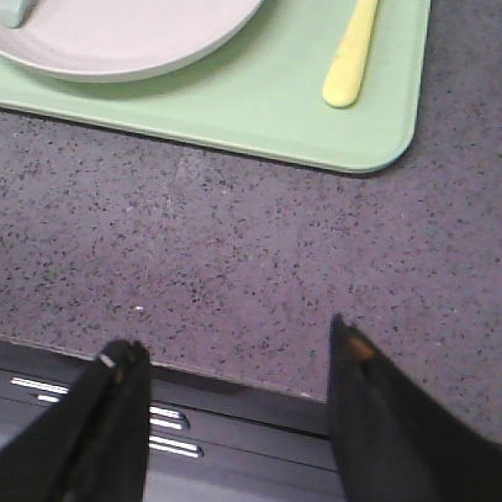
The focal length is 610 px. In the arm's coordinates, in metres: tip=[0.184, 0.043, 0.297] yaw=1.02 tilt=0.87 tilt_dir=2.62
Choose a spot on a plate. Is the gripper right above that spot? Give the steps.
Plate: at (128, 4)
Spot straight below the gripper: (257, 485)
Gap right in the picture ≈ -0.074 m
Gap up in the picture ≈ 0.301 m
Picture right, in the arm's axes = (cos(yaw), sin(yaw)) = (cos(1.02), sin(1.02)) = (0.523, 0.852)
Picture up, in the arm's axes = (-sin(yaw), cos(yaw)) = (-0.852, 0.523)
Move = gap right × picture right + gap up × picture up = -0.074 × (0.523, 0.852) + 0.301 × (-0.852, 0.523) = (-0.295, 0.094) m
New position = tip + move = (0.184, 0.043) + (-0.295, 0.094) = (-0.111, 0.137) m
Length of the move = √((-0.295)² + 0.094²) = 0.310 m
Lined up (within 0.02 m)? 0.310 ≥ 0.02, so no
